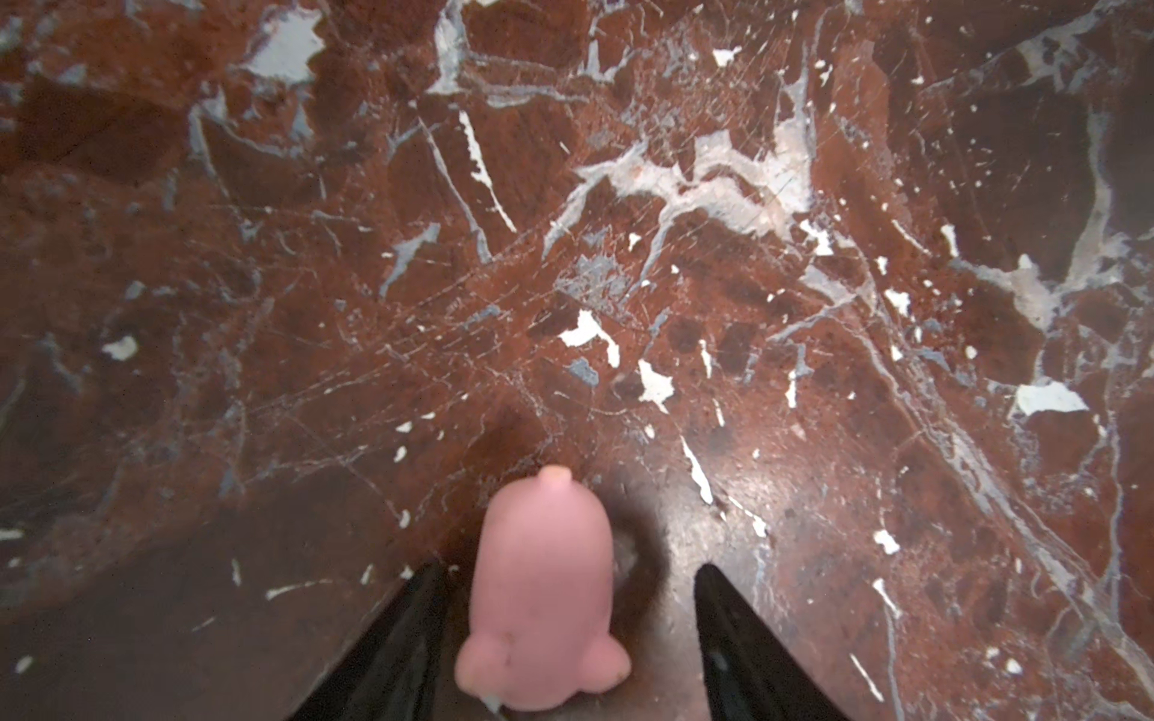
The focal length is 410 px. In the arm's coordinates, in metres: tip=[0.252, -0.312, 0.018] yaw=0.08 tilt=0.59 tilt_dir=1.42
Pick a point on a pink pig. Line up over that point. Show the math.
Pink pig: pixel (538, 652)
Spot straight below the gripper: (571, 592)
Error right in the image ≈ -0.009 m
Error up in the image ≈ -0.003 m
Image right, in the arm's axes = (cos(yaw), sin(yaw)) = (cos(0.08), sin(0.08)) = (0.997, 0.080)
Image up, in the arm's axes = (-sin(yaw), cos(yaw)) = (-0.080, 0.997)
Move = error right × image right + error up × image up = -0.009 × (0.997, 0.080) + (-0.003) × (-0.080, 0.997) = (-0.009, -0.004) m
Target = tip + move = (0.252, -0.312) + (-0.009, -0.004) = (0.243, -0.316) m
Length of the move = √((-0.009)² + (-0.004)²) = 0.010 m
Lined up to begin with (within 0.02 m)? 0.010 < 0.02, so yes
